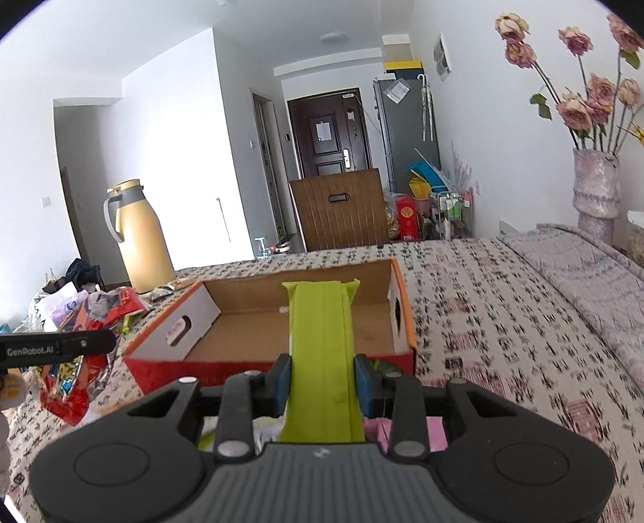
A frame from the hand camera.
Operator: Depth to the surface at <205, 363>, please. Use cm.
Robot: 26.4
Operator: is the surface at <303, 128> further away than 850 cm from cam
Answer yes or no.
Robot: no
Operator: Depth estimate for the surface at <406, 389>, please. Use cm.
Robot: 8.4
